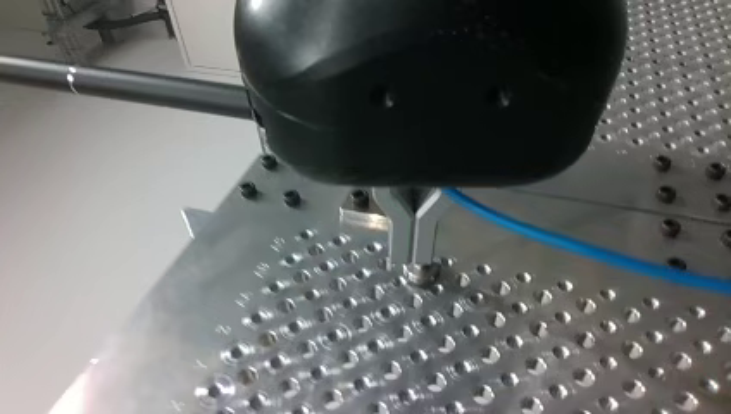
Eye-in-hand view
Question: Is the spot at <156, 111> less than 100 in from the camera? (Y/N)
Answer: Y

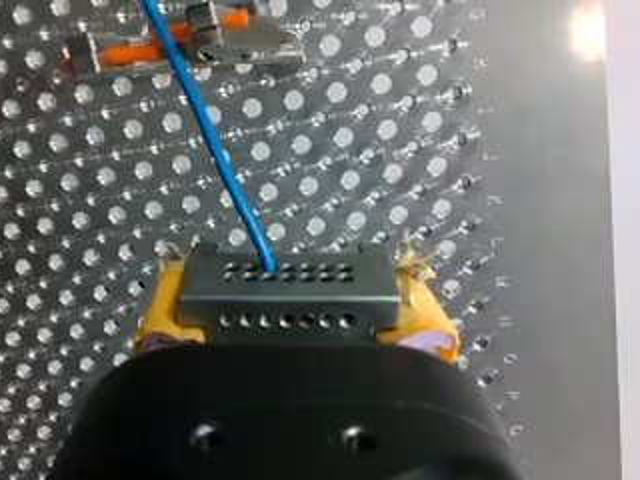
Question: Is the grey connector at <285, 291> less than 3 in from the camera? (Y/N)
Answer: N

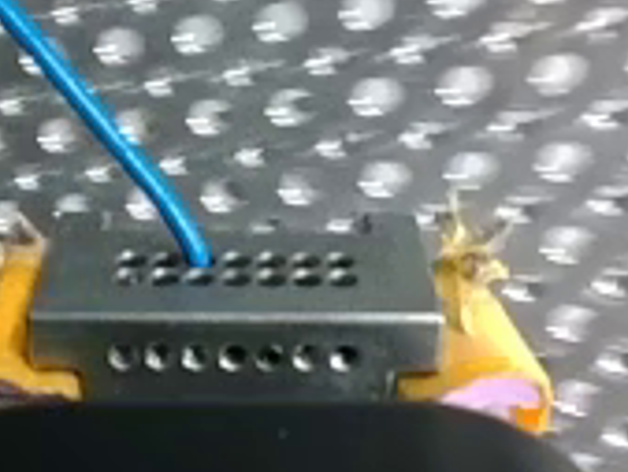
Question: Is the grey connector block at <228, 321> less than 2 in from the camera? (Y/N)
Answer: N

